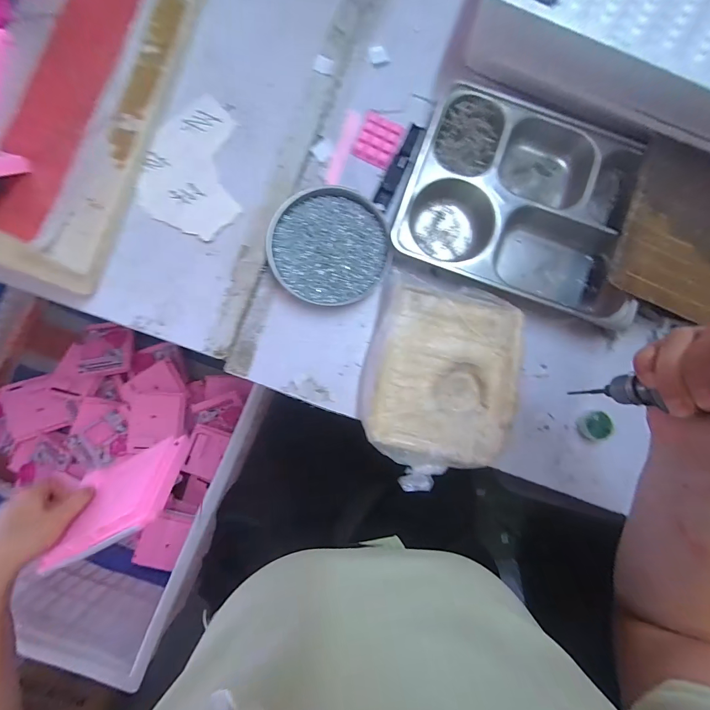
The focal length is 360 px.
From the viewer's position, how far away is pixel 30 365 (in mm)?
1033

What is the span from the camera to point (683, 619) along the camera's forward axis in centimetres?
28.5

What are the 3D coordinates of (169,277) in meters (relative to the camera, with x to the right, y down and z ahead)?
(-0.213, -0.089, 0.409)

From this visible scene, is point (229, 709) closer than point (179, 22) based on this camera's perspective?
Yes

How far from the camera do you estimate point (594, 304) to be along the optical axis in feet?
1.399

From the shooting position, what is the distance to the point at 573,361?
42.6 centimetres

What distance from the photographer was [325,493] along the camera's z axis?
44.4 cm

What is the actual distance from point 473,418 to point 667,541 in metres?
0.177

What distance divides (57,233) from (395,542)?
1.685 feet

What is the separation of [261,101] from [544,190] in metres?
0.360

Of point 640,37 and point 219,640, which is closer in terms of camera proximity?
point 219,640

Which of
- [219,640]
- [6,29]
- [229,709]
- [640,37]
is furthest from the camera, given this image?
[6,29]

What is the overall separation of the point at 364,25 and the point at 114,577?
113.8 centimetres

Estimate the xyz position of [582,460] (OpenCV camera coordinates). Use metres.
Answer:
(0.266, 0.123, 0.415)

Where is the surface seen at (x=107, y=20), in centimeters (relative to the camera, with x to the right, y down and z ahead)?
(-30.4, -41.1, 43.6)

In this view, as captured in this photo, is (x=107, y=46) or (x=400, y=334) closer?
(x=400, y=334)

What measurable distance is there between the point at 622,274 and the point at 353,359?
0.307 metres

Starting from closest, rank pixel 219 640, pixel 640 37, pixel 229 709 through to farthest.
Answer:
pixel 229 709
pixel 219 640
pixel 640 37

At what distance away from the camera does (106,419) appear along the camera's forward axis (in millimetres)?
934

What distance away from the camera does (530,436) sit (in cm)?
41.3

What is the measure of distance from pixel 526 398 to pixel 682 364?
21.8cm

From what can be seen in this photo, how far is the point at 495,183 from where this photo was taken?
406 mm

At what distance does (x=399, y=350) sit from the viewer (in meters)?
0.387
